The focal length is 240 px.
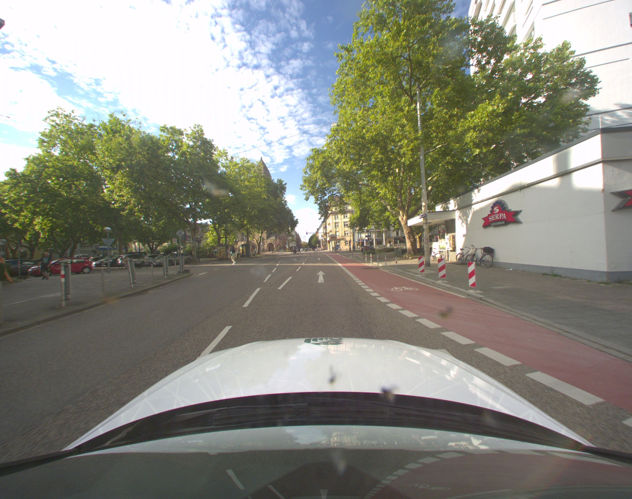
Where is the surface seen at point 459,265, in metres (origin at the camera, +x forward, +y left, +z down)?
(14.17, -8.33, 1.00)

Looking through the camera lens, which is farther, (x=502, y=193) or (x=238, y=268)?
(x=238, y=268)

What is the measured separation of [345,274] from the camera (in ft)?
42.8

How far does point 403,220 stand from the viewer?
74.3 feet

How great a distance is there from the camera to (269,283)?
10203 millimetres

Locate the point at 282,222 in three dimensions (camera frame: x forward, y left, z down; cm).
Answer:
(5631, 903, -597)

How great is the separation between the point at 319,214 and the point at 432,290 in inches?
861

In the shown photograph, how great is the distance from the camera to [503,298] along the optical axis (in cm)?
631

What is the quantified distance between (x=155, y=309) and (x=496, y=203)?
14379 millimetres

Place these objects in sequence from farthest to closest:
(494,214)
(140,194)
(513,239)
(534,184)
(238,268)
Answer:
(140,194) > (238,268) > (494,214) > (513,239) > (534,184)

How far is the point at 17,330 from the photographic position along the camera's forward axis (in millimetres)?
4835

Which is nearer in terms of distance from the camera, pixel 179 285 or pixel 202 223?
pixel 179 285

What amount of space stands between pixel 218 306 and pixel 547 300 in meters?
8.31

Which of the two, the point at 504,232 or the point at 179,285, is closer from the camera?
the point at 179,285

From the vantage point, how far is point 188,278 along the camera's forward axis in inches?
520

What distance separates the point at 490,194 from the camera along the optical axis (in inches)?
472

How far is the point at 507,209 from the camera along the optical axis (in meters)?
10.9

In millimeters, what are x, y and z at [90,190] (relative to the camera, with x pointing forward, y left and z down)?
(35078, 34047, -8495)

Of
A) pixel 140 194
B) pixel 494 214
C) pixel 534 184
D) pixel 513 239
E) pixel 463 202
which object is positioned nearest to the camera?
pixel 534 184

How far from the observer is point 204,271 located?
1710 cm

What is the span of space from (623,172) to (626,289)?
344cm

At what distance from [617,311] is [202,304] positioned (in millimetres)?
9450

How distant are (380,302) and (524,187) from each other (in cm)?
871
